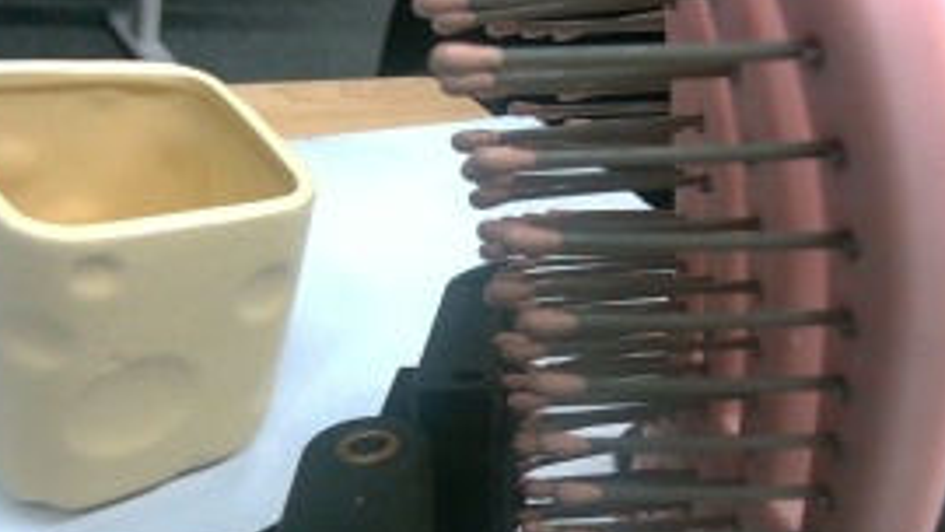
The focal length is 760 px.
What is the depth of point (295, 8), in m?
2.112
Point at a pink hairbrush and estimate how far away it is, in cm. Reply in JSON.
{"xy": [845, 127], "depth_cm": 5.4}
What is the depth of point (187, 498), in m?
0.251
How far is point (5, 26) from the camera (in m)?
1.527
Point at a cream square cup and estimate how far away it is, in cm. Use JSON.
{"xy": [113, 190], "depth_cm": 25.1}
